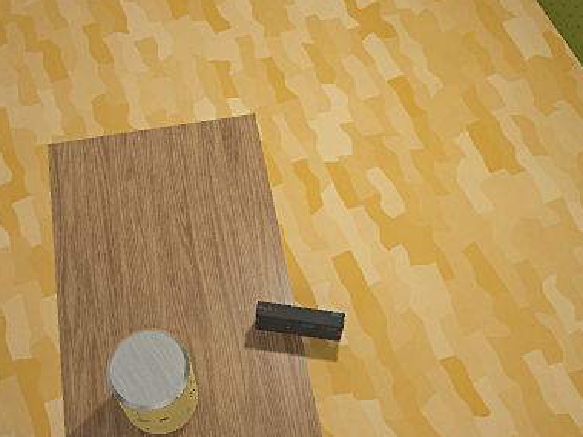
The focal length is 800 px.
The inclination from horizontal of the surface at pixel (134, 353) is 0 deg.
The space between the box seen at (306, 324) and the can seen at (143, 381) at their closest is 81mm.
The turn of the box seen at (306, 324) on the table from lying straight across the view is 8 deg.
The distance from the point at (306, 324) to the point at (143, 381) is 180mm.
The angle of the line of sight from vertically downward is 26 deg.
